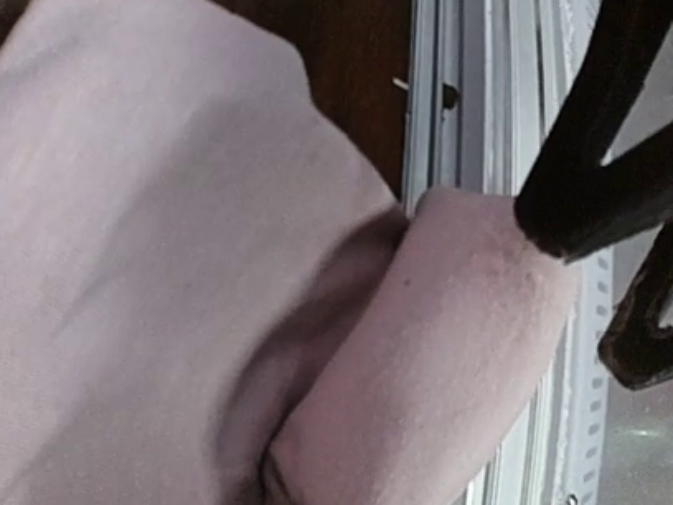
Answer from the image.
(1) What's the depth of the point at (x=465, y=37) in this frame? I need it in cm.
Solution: around 17.9 cm
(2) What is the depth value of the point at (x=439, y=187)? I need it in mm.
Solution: around 105 mm
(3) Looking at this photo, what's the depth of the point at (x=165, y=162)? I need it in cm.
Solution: around 6.4 cm
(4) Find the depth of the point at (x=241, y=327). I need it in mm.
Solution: around 80 mm
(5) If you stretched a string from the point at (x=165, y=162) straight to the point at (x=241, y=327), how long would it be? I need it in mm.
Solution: around 28 mm
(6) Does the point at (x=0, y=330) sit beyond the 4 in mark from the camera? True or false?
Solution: false
